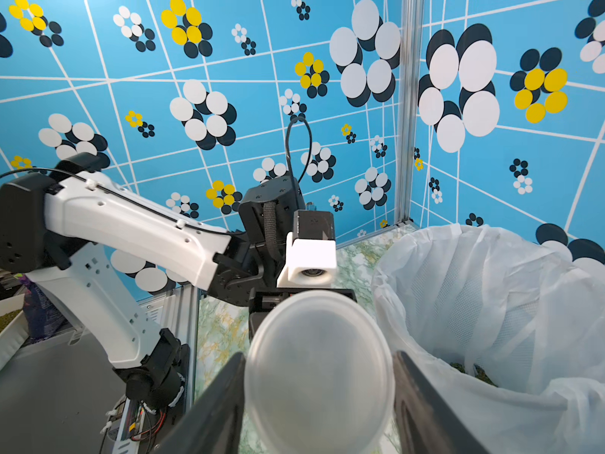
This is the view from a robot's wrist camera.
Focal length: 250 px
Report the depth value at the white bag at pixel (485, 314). Around 39.3 centimeters
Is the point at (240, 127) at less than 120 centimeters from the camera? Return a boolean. True
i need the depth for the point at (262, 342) Around 9.5 centimeters
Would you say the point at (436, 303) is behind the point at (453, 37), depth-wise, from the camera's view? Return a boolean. False
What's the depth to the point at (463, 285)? Around 39.9 centimeters
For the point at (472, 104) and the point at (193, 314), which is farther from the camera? The point at (193, 314)
